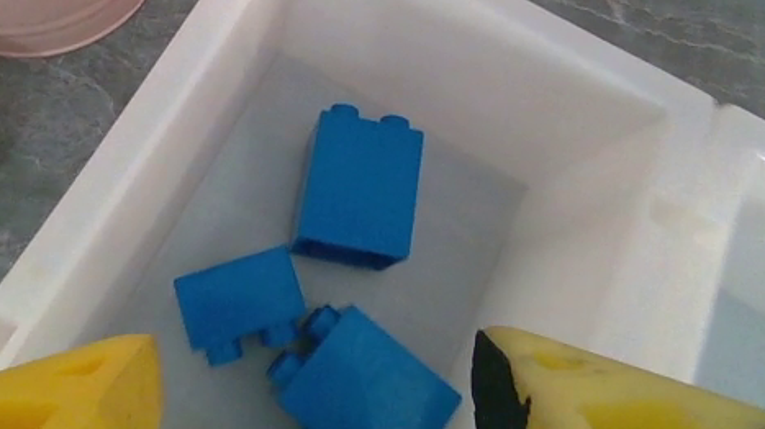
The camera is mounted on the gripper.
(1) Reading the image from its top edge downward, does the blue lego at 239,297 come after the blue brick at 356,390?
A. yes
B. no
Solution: B.
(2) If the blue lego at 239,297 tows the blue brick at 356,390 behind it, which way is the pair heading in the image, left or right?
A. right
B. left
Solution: B.
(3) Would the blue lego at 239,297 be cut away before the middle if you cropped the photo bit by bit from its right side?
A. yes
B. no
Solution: B.
